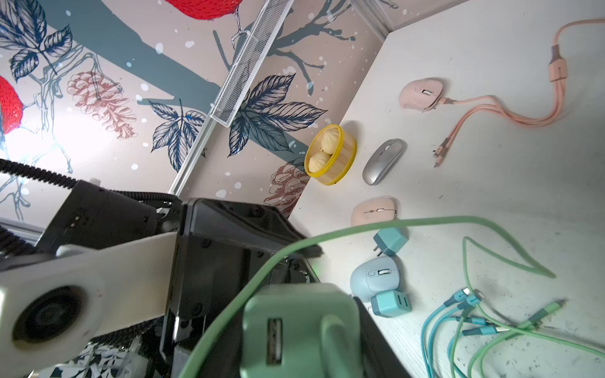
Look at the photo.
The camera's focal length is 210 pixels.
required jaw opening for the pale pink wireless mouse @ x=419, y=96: 8 cm.
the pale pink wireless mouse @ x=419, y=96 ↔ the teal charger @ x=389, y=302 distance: 38 cm.
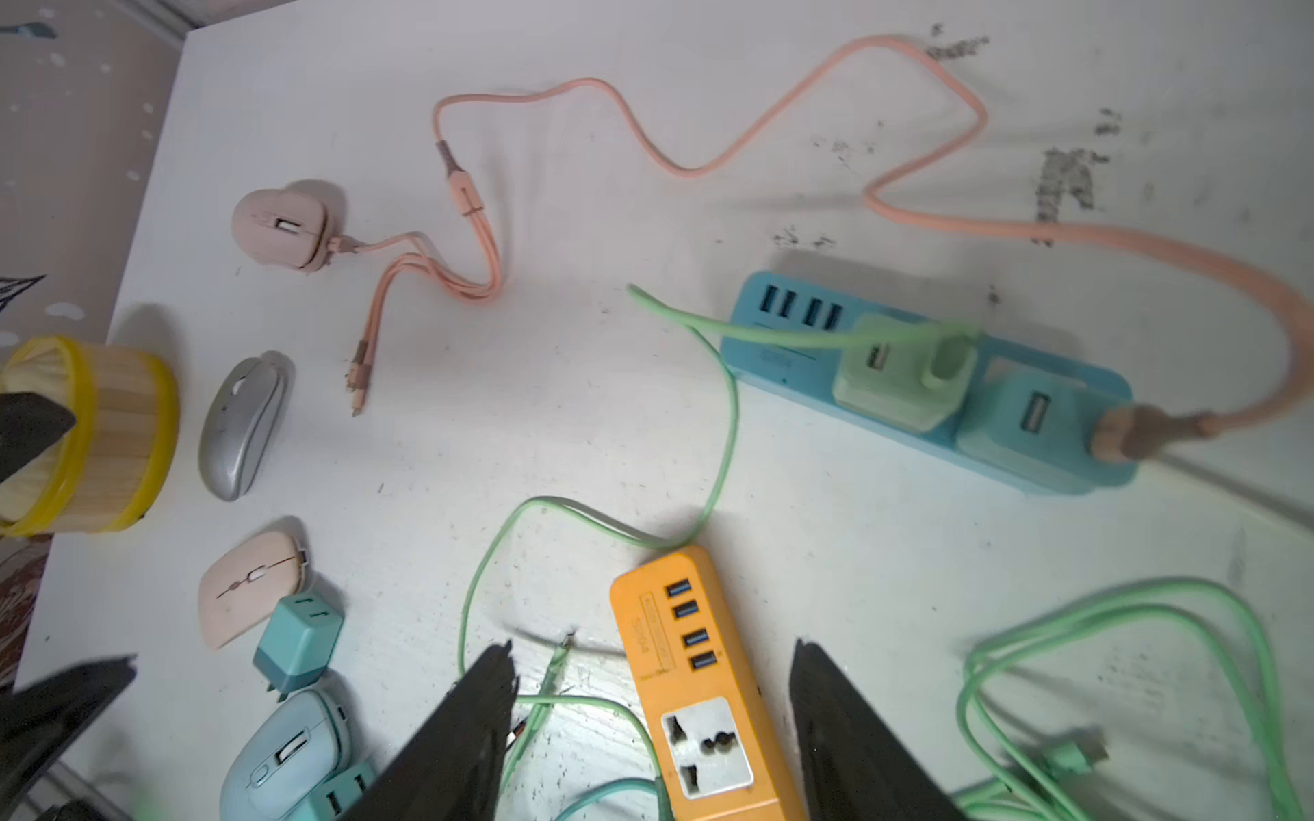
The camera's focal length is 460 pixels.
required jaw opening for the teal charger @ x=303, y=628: 5 cm.
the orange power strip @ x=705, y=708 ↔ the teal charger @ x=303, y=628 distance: 27 cm.
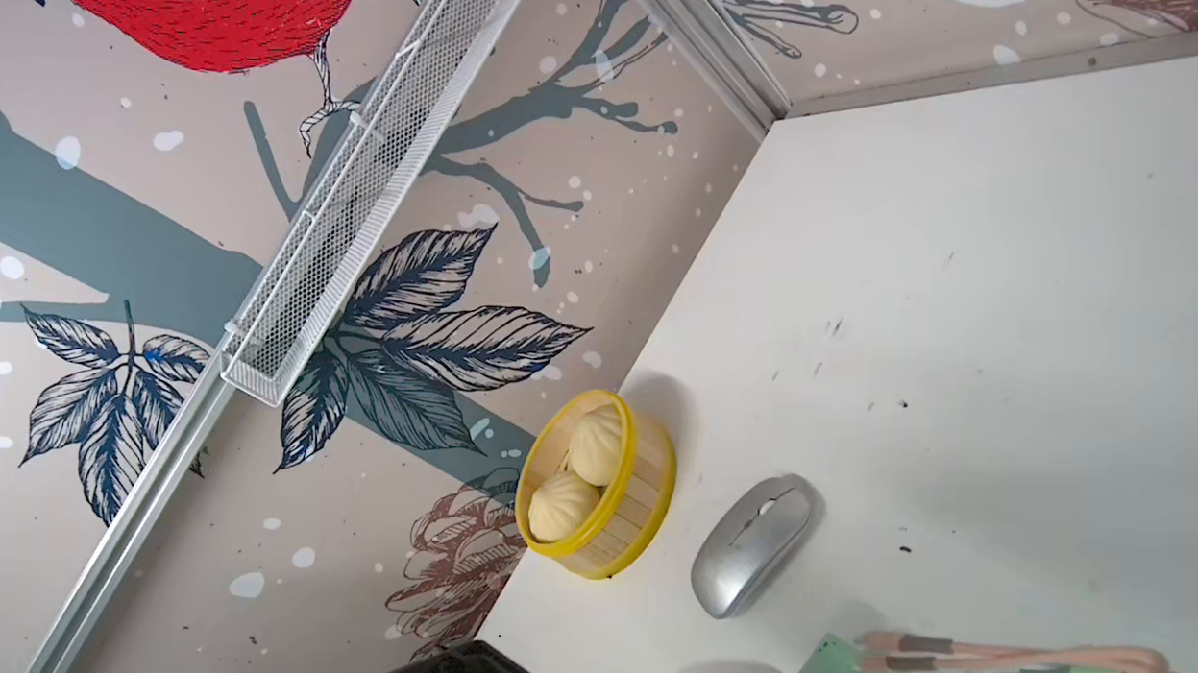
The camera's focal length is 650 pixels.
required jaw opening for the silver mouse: 5 cm.
